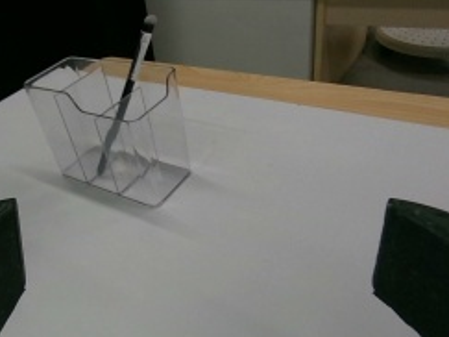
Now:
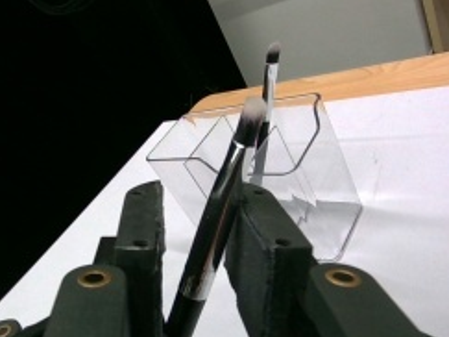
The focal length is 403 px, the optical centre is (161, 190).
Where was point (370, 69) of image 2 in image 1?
[241, 75]
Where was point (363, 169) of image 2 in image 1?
[202, 146]
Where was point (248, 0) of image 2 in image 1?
out of view
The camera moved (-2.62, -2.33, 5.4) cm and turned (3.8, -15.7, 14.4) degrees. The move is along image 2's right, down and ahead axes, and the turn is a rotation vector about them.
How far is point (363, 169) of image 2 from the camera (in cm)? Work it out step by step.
Same point in image 1: (202, 146)
Lens distortion: small
With the camera's turn undone = (202, 146) rotated by (-3.8, 15.7, -14.4) degrees = (308, 147)
Parallax in x = 308 - 363 = -55 px
Pixels from centre = 308 - 161 = 147 px
Depth = (focal length * move right - pixels from centre * move ahead) / parallax = (403 * (-2.62) - 147 * 5.4) / (-55) = (-1055.86 - 793.8) / (-55) = -1849.66 / (-55) = 33.6 cm
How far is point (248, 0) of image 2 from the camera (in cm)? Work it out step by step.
Same point in image 1: out of view, so can't triangulate
Depth by eye: about 143.7 cm
